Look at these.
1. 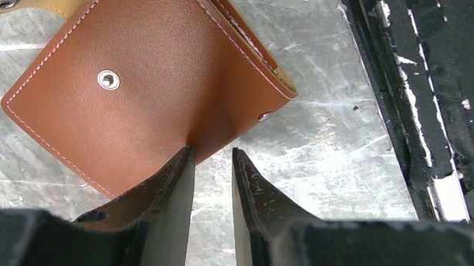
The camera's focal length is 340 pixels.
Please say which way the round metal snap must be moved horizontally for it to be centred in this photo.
right
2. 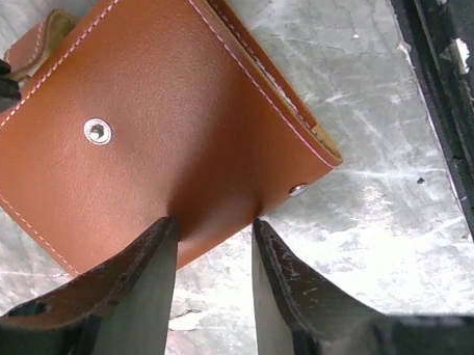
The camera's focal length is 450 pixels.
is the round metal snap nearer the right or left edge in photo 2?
left
